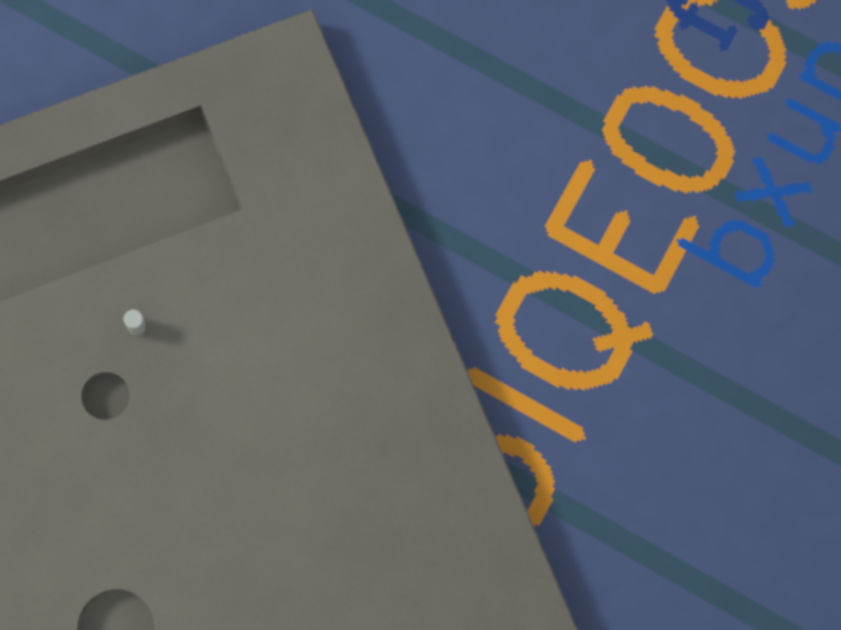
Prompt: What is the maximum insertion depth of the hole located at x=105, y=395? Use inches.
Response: 0.2

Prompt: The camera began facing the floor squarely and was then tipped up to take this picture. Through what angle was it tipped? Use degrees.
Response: 13

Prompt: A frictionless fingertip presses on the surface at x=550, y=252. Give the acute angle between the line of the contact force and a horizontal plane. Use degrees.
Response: 90

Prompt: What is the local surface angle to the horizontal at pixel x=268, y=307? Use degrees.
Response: 0

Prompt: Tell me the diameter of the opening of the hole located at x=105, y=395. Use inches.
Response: 0.4

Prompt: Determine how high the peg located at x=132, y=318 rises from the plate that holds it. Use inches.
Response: 0.3

